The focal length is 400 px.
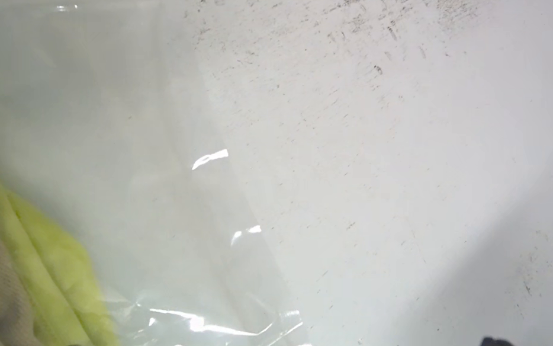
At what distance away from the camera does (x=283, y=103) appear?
0.949 feet

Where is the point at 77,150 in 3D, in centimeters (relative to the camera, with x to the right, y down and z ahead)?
(-11.6, -1.4, 23.7)

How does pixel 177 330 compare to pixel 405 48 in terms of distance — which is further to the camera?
pixel 405 48

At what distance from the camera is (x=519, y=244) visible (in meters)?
0.343

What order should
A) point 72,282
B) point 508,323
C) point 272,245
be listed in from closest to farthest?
point 72,282 → point 272,245 → point 508,323

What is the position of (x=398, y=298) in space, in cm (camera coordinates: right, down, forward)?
(8.9, 8.3, 29.3)

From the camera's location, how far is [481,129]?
1.158 ft

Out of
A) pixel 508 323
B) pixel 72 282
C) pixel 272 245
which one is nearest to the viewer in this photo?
pixel 72 282

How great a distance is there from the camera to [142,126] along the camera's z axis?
252mm

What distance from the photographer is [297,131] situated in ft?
0.948

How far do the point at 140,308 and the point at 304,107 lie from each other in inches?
6.44

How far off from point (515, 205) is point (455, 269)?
91 millimetres

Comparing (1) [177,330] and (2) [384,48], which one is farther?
(2) [384,48]

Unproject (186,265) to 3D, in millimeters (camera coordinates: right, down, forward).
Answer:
(-54, 51, 247)

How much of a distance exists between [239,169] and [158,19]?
0.364 ft

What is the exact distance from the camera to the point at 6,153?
225mm

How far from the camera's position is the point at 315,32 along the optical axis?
310 mm

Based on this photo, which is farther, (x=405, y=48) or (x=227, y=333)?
(x=405, y=48)

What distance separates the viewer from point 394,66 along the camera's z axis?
1.087 ft

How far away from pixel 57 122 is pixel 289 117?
14.8 centimetres

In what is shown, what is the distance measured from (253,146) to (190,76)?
61mm

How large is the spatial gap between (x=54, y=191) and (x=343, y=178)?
18.6 cm

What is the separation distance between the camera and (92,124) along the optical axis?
243 millimetres
